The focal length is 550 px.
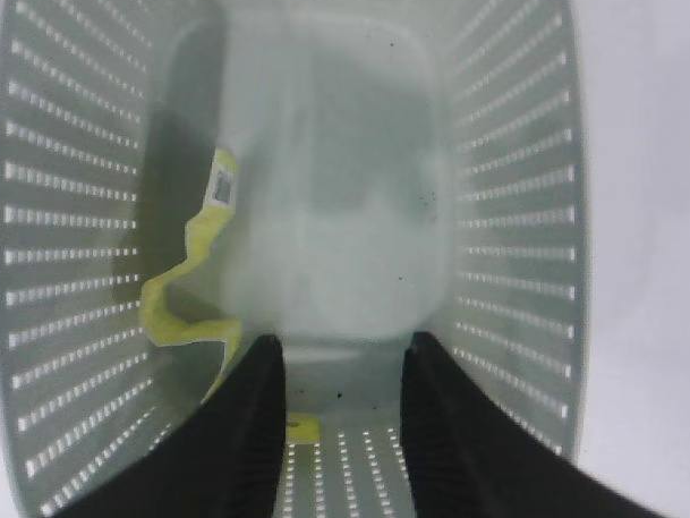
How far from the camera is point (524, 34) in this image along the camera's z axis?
0.174 metres

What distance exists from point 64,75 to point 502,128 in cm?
14.7

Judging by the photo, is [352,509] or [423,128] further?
[423,128]

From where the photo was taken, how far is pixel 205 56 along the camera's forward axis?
222 mm

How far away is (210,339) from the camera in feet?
0.722

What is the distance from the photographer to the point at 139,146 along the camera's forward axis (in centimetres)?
21.9

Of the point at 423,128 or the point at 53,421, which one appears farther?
the point at 423,128

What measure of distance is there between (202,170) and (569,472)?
0.184m

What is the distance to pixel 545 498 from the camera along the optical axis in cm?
6.5

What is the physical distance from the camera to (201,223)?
21.0 centimetres

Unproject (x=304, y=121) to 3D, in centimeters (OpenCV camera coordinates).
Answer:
(-1.7, -5.6, 22.6)

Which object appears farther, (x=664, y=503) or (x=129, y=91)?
(x=664, y=503)

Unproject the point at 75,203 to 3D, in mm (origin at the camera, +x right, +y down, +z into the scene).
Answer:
(-90, -19, 186)

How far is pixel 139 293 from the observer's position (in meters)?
0.218

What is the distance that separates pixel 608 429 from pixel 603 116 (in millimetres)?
132

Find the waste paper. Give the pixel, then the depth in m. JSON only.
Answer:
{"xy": [159, 311], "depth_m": 0.217}

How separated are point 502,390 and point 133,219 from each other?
15.0 centimetres

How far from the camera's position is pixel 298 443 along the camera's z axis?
0.220 m
